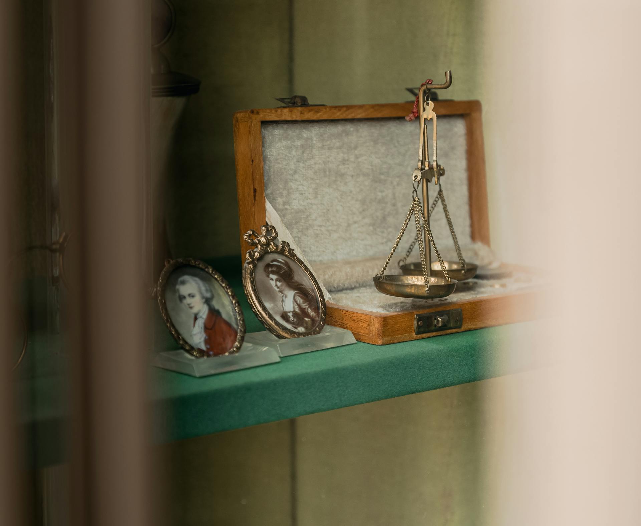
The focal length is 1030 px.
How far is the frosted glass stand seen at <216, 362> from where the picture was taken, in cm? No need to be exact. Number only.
59

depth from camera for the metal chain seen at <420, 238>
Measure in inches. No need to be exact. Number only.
27

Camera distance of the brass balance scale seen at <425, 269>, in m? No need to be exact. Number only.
0.67

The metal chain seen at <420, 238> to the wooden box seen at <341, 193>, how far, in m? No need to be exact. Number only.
0.07

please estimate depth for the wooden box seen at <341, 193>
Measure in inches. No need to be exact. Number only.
29

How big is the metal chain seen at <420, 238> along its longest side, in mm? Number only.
64

